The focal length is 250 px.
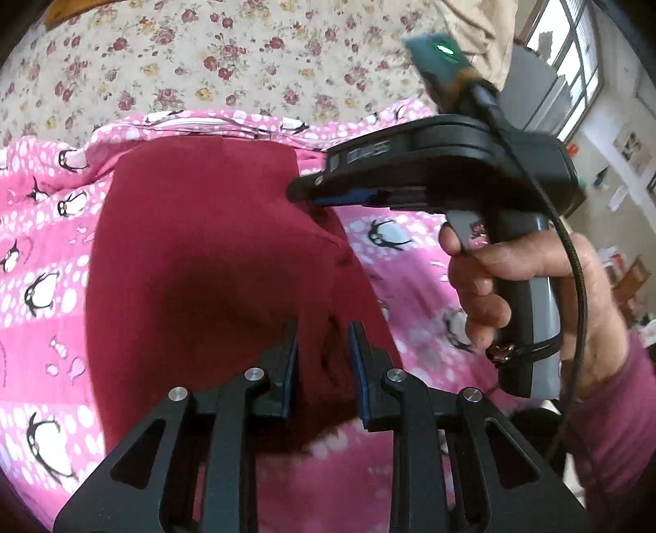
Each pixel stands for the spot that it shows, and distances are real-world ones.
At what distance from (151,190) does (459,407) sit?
0.193 m

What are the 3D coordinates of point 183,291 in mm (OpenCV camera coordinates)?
(-71, 11, 113)

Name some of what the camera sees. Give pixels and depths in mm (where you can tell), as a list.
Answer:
- dark red garment [197,254]: 124 mm
- pink penguin-print quilt [41,229]
- floral bedsheet [163,61]

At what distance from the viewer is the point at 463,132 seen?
0.078m

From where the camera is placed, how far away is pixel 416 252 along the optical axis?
0.902 ft

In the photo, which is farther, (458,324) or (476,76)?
(458,324)

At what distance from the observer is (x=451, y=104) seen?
90mm

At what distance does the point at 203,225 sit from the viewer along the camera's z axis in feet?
0.440

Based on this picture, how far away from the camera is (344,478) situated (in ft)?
0.397

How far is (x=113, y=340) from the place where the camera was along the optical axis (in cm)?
8.6

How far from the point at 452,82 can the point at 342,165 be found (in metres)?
0.073

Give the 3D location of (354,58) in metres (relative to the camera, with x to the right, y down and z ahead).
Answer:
(0.057, -0.408, 0.363)

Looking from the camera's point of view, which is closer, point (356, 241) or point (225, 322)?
point (225, 322)

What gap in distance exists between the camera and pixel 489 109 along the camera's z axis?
7.7 centimetres

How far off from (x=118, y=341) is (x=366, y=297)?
15.3cm

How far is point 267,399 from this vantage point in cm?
6.8

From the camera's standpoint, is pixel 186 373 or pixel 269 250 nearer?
pixel 186 373

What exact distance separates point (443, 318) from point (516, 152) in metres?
0.188
